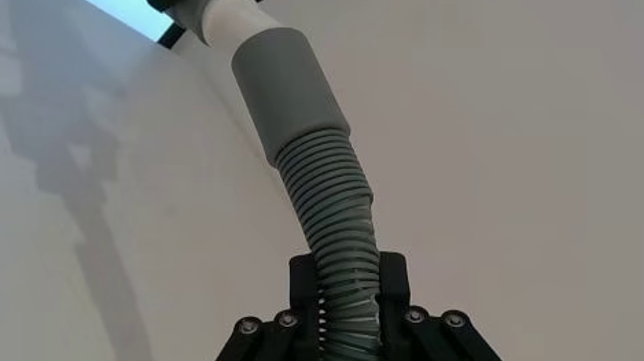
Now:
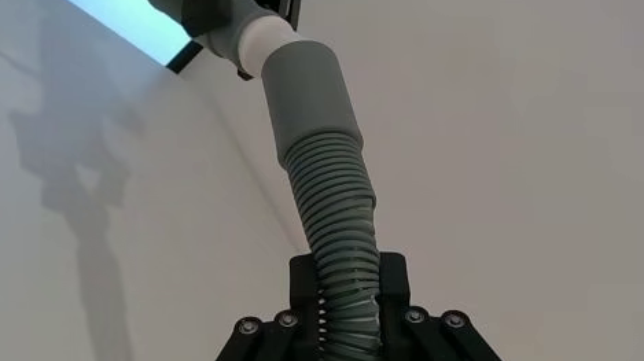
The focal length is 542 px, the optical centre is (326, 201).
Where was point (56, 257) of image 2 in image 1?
[57, 247]
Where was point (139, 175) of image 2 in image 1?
[135, 155]
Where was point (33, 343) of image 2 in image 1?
[40, 338]
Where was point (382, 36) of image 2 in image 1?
out of view
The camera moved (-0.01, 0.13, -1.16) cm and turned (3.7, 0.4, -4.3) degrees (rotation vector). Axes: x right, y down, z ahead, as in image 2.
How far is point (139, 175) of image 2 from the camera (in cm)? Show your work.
Same point in image 1: (135, 155)
Lens distortion: small
With the camera's turn undone = (135, 155) rotated by (-3.7, -0.4, 4.3) degrees = (134, 176)
Disparity in x = 134 - 139 = -5 px, too small to triangulate
Estimated depth ~ 43.4 cm
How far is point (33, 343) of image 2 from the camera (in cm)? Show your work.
Same point in image 1: (40, 338)
Lens distortion: small
With the camera's turn undone = (40, 338) rotated by (-3.7, -0.4, 4.3) degrees = (19, 354)
Disparity in x = 19 - 33 = -14 px
Pixels from centre = 19 - 326 = -307 px
Depth = (focal length * move right - pixels from centre * move ahead) / disparity = (542 * (-0.01) - (-307) * (-1.16)) / (-14) = (-5.42 - 356.12) / (-14) = -361.54 / (-14) = 25.8 cm
